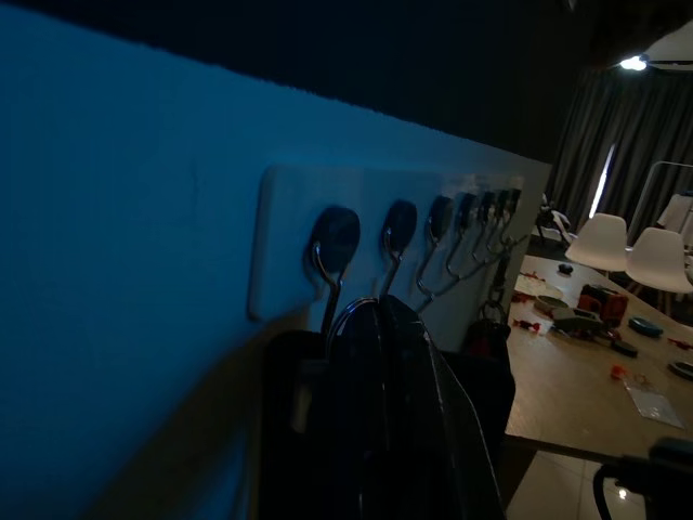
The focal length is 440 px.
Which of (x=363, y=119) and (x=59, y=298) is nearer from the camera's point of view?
(x=59, y=298)

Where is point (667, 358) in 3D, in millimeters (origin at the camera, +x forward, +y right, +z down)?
(851, 627, 190)

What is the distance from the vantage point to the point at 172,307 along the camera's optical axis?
77 millimetres

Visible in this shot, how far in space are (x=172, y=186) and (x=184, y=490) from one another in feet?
0.224

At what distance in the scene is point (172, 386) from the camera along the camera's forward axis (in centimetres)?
8.3

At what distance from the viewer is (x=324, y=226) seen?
0.102 metres

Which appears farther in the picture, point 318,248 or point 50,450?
point 318,248

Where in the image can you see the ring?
(345,312)

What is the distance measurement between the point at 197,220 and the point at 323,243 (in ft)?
0.112

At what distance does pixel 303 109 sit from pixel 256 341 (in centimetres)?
5.2

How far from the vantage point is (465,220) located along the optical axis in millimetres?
219

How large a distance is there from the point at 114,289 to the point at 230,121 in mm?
34

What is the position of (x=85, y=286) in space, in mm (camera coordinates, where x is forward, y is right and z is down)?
(67, -42, 4)

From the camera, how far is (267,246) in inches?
3.51

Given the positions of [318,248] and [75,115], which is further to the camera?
[318,248]

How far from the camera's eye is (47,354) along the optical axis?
0.220 ft

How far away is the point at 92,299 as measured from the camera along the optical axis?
6.9 centimetres

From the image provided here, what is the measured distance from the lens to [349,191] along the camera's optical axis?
11.0 centimetres
